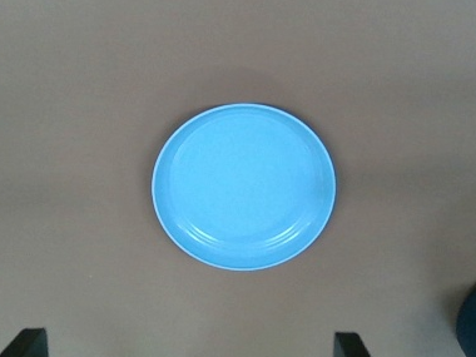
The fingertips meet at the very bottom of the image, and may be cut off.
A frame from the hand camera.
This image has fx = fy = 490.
Question: on the wrist cam picture how far up or down is the blue plate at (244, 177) from where the fingers aim
Answer: up 0.006 meters

Question: right of the claw: the blue plate? Write 1 for yes and 0 for no.
Answer: 1

Question: Give me the depth of the blue plate.
Answer: ~0.535 meters

